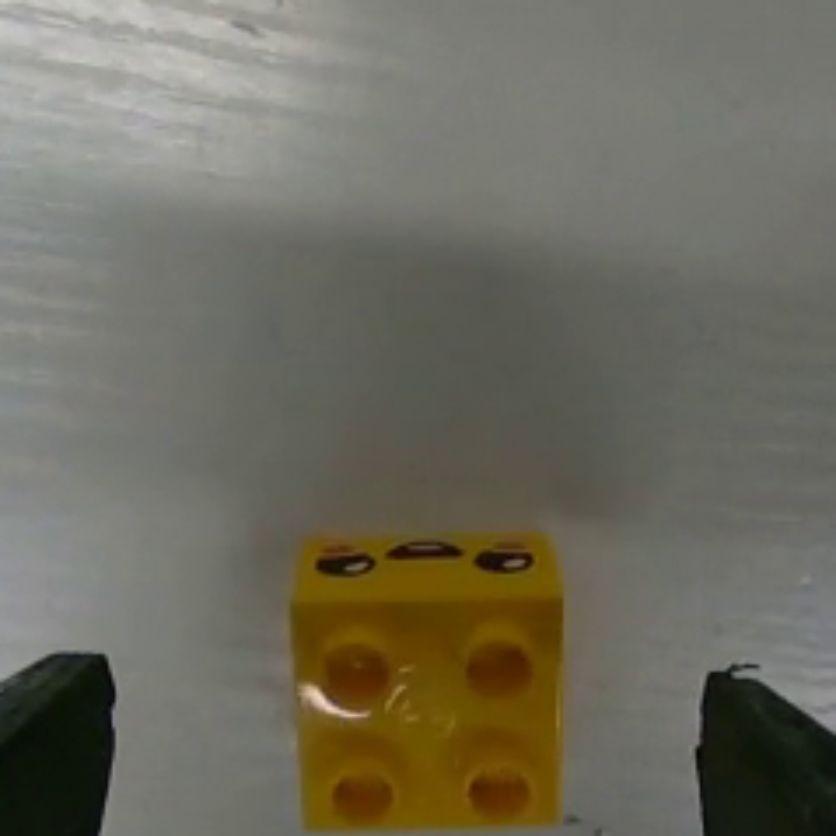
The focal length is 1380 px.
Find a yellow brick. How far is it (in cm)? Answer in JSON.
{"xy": [428, 683], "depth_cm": 16.2}
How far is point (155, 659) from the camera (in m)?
0.181
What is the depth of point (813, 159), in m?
0.160
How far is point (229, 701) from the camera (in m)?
0.184
